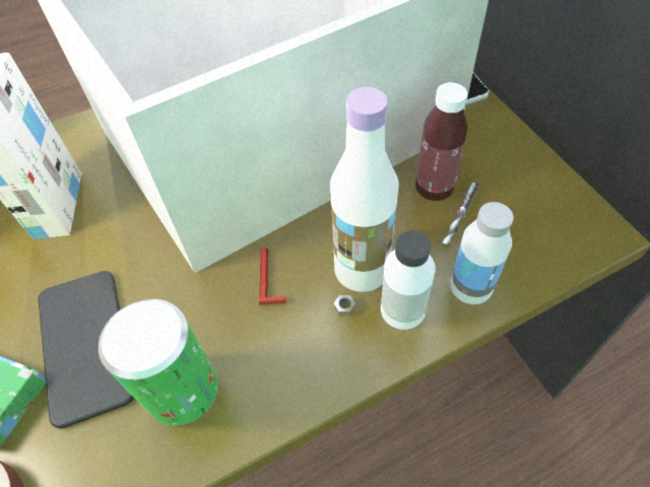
1. The box seen at <12, 144> is further than the can seen at <158, 361> by how much? I need it in mm.
124 millimetres.
2. Which of the spot at pixel <62, 0> and the bottle seen at <364, 195> is at the greater distance from the camera?
The spot at pixel <62, 0>.
3. Distance, the can seen at <158, 361> to the spot at pixel <29, 251>? I need it in mm.
304 millimetres.
